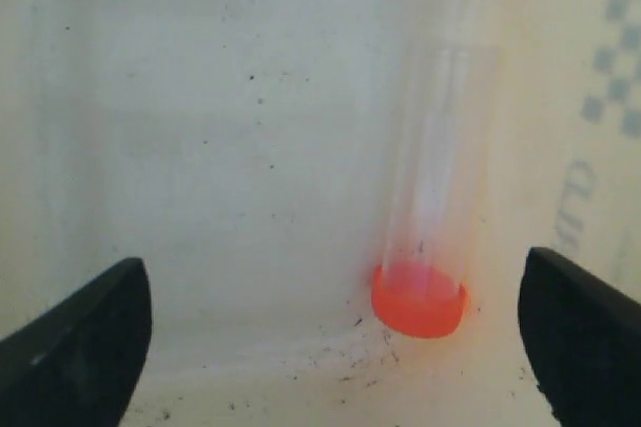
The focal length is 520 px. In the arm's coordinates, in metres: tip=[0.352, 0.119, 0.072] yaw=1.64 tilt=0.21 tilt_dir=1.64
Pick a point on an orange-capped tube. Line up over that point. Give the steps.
Orange-capped tube: pixel (422, 302)
Where the gripper would land: (291, 172)
Gap right in the picture ≈ 0.045 m
Gap up in the picture ≈ -0.045 m
Picture right, in the arm's axes = (cos(yaw), sin(yaw)) = (cos(1.64), sin(1.64)) = (-0.069, 0.998)
Picture up, in the arm's axes = (-sin(yaw), cos(yaw)) = (-0.998, -0.069)
Move = gap right * picture right + gap up * picture up = 0.045 * (-0.069, 0.998) + (-0.045) * (-0.998, -0.069) = (0.042, 0.048) m
Goal = tip + move = (0.352, 0.119) + (0.042, 0.048) = (0.394, 0.167) m
Distance to move = sqrt(0.042^2 + 0.048^2) = 0.064 m
Already lined up (within 0.02 m)? 0.064 >= 0.02, so no
